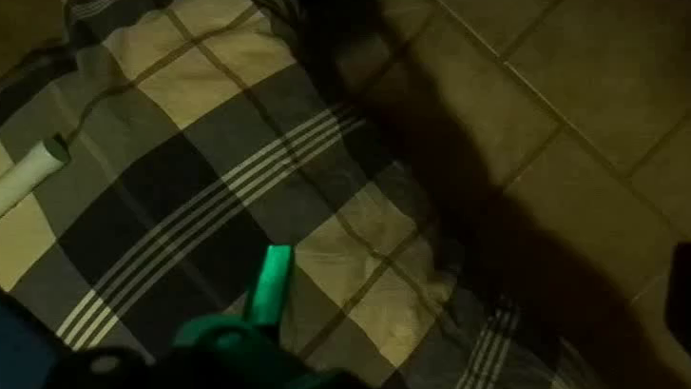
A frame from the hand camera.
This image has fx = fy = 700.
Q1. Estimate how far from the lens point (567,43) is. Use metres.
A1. about 1.25 m

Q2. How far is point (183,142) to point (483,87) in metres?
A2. about 0.75 m

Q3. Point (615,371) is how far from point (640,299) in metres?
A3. about 0.14 m

